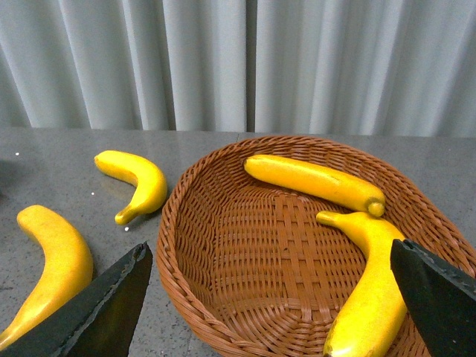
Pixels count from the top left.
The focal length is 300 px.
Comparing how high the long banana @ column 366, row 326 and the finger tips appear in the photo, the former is lower.
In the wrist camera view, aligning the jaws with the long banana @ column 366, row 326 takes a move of 7.3 centimeters to the right and 10.3 centimeters down.
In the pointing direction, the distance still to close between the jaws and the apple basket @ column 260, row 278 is 11.7 centimeters.
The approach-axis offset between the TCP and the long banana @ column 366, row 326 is 4.0 centimeters.
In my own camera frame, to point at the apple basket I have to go down.
